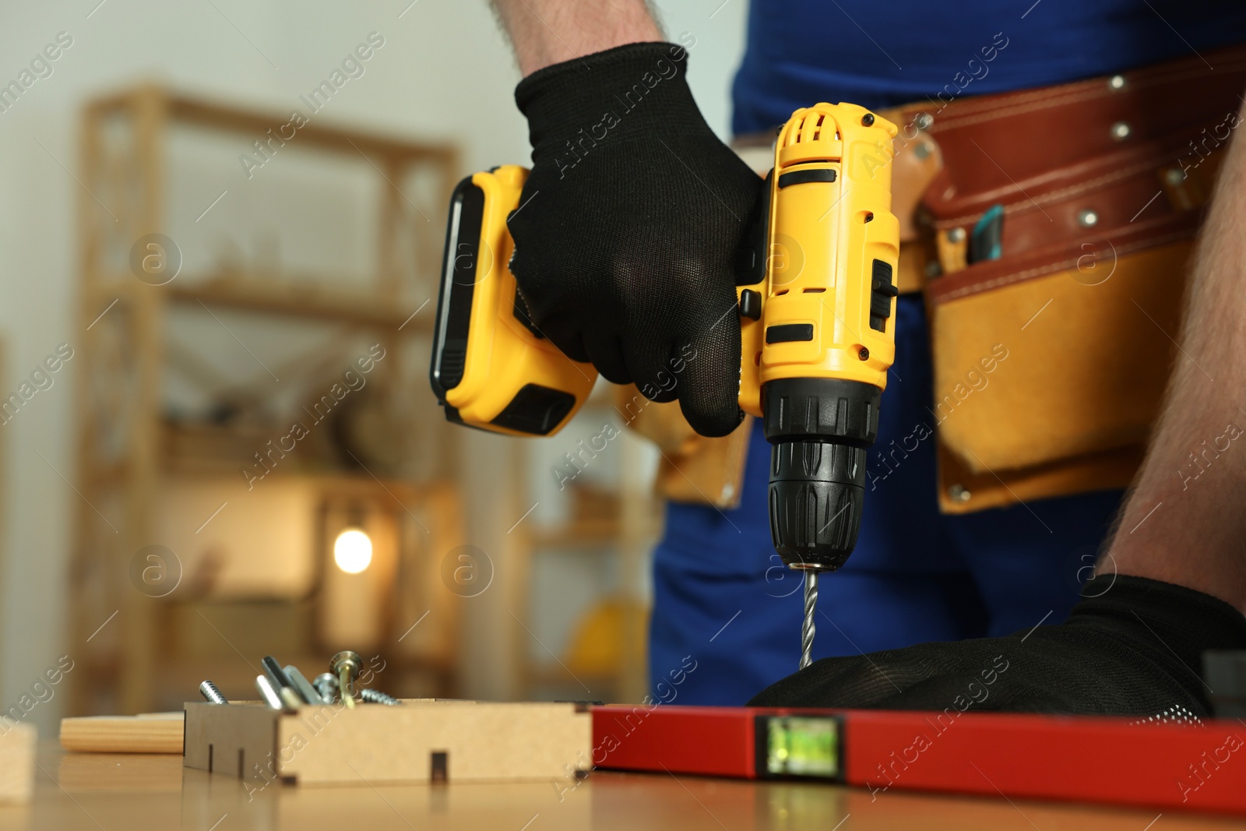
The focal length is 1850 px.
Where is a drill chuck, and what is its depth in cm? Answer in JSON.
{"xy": [819, 465], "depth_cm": 73.0}
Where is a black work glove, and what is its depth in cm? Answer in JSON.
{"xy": [635, 227], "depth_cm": 76.1}
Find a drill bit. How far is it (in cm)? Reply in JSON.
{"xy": [809, 619], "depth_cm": 75.2}
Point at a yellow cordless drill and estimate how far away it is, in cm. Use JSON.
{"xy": [779, 328], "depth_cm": 75.0}
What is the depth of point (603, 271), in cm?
76.2
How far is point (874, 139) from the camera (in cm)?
76.3
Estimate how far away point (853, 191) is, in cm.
74.7
